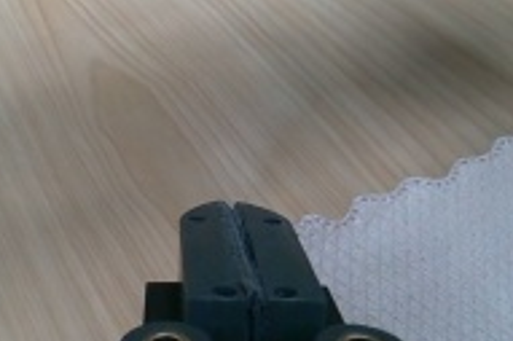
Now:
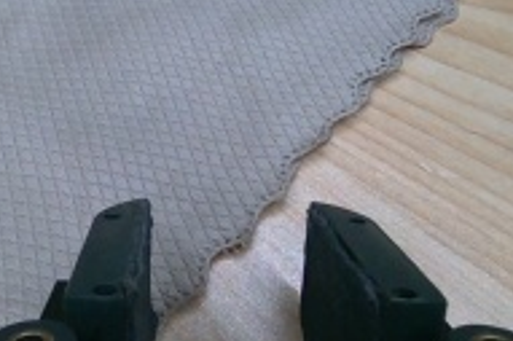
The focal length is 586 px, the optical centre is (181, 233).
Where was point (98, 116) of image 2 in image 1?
out of view
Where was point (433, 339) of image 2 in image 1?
on the gripper
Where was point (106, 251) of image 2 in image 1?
on the gripper
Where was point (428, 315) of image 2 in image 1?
on the gripper
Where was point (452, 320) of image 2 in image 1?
on the gripper
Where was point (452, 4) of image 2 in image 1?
out of view
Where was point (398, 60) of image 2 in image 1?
out of view
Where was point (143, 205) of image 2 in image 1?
on the gripper
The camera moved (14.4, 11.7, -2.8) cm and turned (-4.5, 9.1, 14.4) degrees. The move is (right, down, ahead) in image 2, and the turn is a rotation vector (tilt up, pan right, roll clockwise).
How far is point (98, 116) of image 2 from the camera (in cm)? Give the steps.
Match in image 1: out of view, so can't triangulate
Depth by eye ≈ 13.5 cm
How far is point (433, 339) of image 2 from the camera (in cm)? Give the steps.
Match in image 1: it moves with the camera, so can't triangulate
Depth by eye ≈ 6.9 cm
